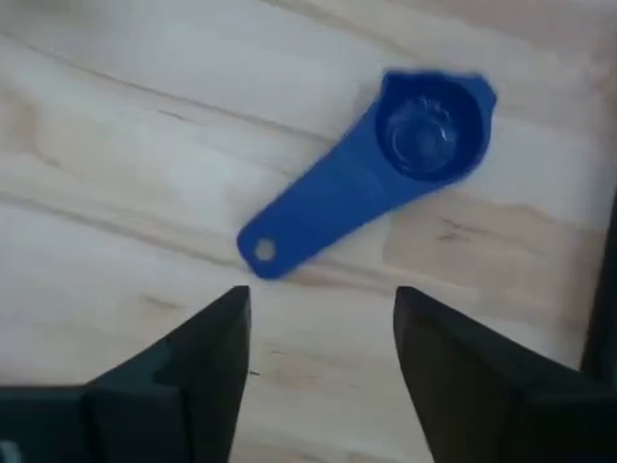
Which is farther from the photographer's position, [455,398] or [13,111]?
[13,111]

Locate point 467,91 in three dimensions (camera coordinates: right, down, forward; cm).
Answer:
(7.3, -6.4, 19.5)

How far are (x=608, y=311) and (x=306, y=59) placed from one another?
189mm

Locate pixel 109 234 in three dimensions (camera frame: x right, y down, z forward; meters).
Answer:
(-0.095, 0.002, 0.194)

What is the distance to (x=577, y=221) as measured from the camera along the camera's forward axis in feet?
0.721

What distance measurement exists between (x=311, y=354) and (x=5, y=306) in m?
0.147

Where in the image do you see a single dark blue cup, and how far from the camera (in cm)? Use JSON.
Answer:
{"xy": [384, 167], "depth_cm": 18.7}

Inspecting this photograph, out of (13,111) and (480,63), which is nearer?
(13,111)

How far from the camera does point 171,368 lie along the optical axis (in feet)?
0.206

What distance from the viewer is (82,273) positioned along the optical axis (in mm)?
191

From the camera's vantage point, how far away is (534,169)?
219 mm

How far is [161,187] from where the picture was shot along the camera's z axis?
0.650ft

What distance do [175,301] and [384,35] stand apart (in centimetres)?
17.1

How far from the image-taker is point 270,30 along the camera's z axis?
8.27 inches

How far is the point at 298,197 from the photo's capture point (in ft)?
0.621

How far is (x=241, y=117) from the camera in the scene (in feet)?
0.673

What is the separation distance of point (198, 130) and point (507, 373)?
0.177 meters

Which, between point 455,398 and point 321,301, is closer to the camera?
point 455,398
